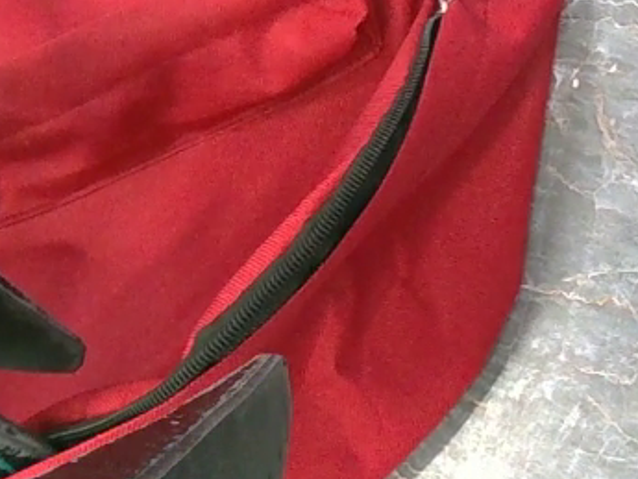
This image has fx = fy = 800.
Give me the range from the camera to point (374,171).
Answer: 24.6 centimeters
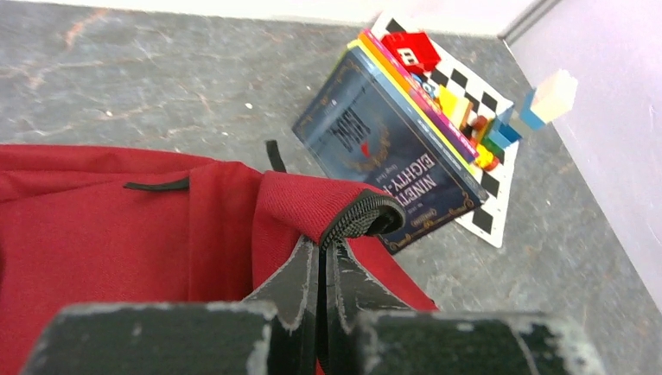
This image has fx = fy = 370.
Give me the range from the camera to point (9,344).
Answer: 25.3 centimeters
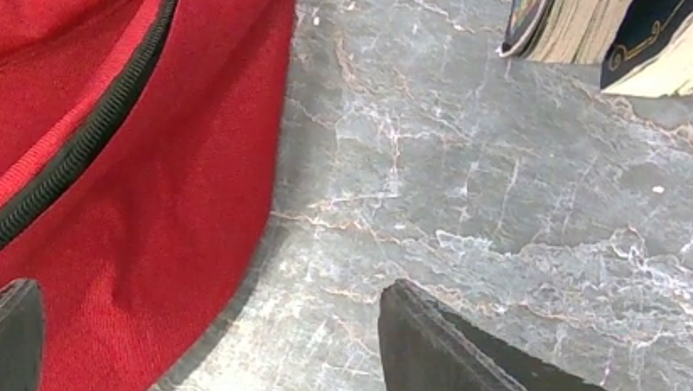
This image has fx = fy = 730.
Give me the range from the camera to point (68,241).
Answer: 23.8 centimeters
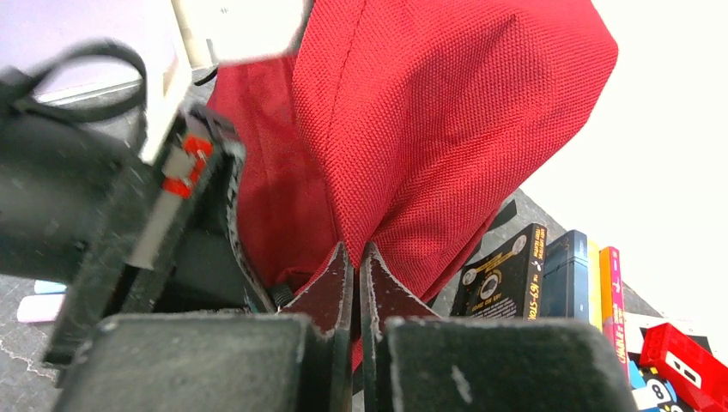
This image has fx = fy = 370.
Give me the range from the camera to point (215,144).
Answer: 12.6 centimeters
